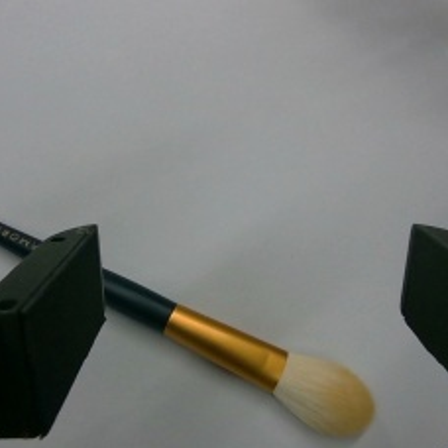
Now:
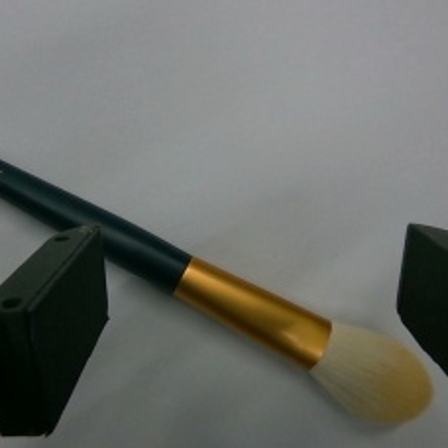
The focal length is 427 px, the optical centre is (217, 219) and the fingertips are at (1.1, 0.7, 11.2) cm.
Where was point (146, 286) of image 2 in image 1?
[142, 328]
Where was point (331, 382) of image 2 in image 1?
[289, 398]
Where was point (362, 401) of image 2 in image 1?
[315, 412]
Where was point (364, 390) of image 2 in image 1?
[316, 402]
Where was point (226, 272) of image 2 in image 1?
[205, 315]
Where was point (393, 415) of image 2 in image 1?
[344, 426]
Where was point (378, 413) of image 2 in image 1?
[329, 423]
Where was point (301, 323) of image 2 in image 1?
[263, 352]
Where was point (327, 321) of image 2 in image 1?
[284, 351]
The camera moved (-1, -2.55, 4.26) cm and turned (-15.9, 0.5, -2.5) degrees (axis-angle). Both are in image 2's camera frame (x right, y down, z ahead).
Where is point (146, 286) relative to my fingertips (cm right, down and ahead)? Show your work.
Same point in image 1: (142, 328)
Lens distortion: small
Corrected for the turn = (142, 328) rotated by (15.9, -0.5, 2.5) degrees = (138, 204)
Shift in y = 204 - 286 = -82 px
Pixels from centre = 204 - 219 = -15 px
Depth = (focal length × move down - pixels from centre × move ahead) / shift = (427 × (-2.55) - (-15) × 4.26) / (-82) = (-1088.85 - (-63.9)) / (-82) = -1024.95 / (-82) = 12.5 cm
Right of the camera = (x - centre x) × depth / focal length = (146 - 217) × 12.5 / 427 = -2.1 cm
Down from the camera = (y - centre y) × depth / focal length = (286 - 219) × 12.5 / 427 = 2.0 cm
Offset = (right, down, depth) - fingertips = (-2.1, 2.0, 12.5) - (1.1, 0.7, 11.2) = (-3.2, 1.3, 1.3) cm
Would the fingertips close on that exact spot? maybe
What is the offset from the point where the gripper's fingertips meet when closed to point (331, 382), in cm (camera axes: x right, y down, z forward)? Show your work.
Same point in image 1: (289, 398)
Lens distortion: small
Corrected for the turn = (289, 398) rotated by (15.9, -0.5, 2.5) degrees = (275, 273)
Shift in y = 273 - 382 = -109 px
Pixels from centre = 273 - 219 = 54 px
Depth = (focal length × move down - pixels from centre × move ahead) / shift = (427 × (-2.55) - 54 × 4.26) / (-109) = (-1088.85 - 230.04) / (-109) = -1318.89 / (-109) = 12.1 cm
Right of the camera = (x - centre x) × depth / focal length = (331 - 217) × 12.1 / 427 = 3.2 cm
Down from the camera = (y - centre y) × depth / focal length = (382 - 219) × 12.1 / 427 = 4.6 cm
Offset = (right, down, depth) - fingertips = (3.2, 4.6, 12.1) - (1.1, 0.7, 11.2) = (2.1, 3.9, 0.9) cm
Would the fingertips close on that exact spot? no
